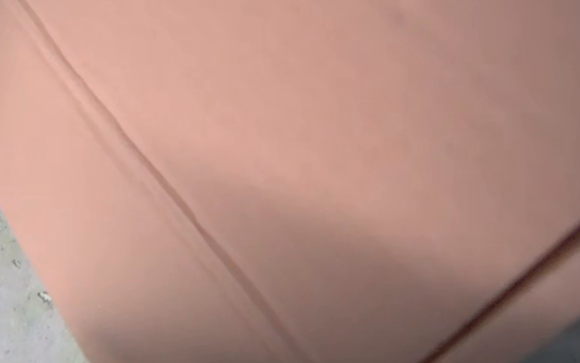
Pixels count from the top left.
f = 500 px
**Could you figure out which of the spot at (306, 42) and the spot at (5, 52) is farther away?**
spot at (5, 52)

**Say how far the spot at (51, 114) is from the spot at (29, 22). Use cm. No need to be exact. Number only.**
2

**how far is it the spot at (176, 72) to the spot at (5, 52)
Use cm. No need to be exact. Number only.**
5

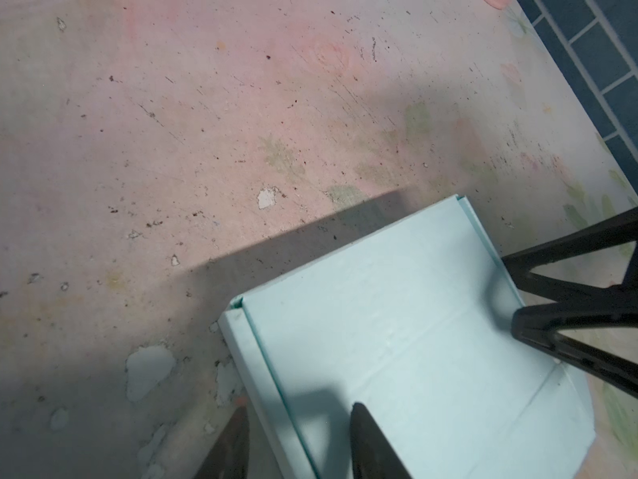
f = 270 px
**Could you figure out which of the spot at (349, 189) and the spot at (129, 438) is farther away?**
spot at (349, 189)

**Say how far the spot at (115, 43) is from the spot at (468, 312). Use cm. No need to be exact. Number only.**
24

**how far is it the spot at (129, 438) to the spot at (8, 186)
Use cm. No need to be exact. Number only.**
11

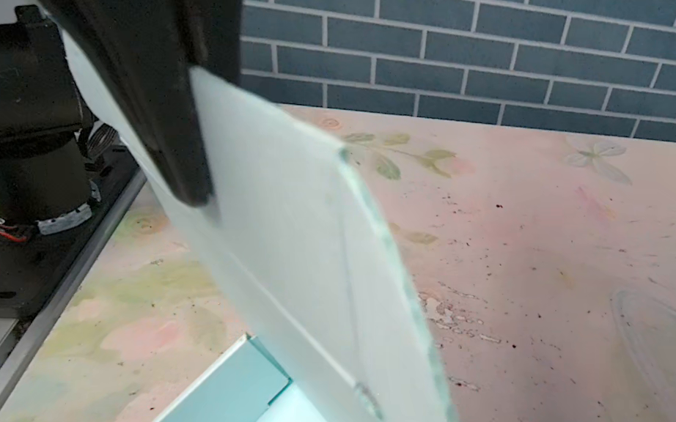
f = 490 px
**Could you figure out which of the spot at (205, 349) and the spot at (567, 203) is farther away?**
spot at (567, 203)

**Say how far the spot at (277, 168) is from the spot at (25, 280). Use cm. No need to be exact. Number only.**
37

**how far is it the spot at (567, 203) to the spot at (292, 420)
Use cm. No need to be exact. Number only.**
38

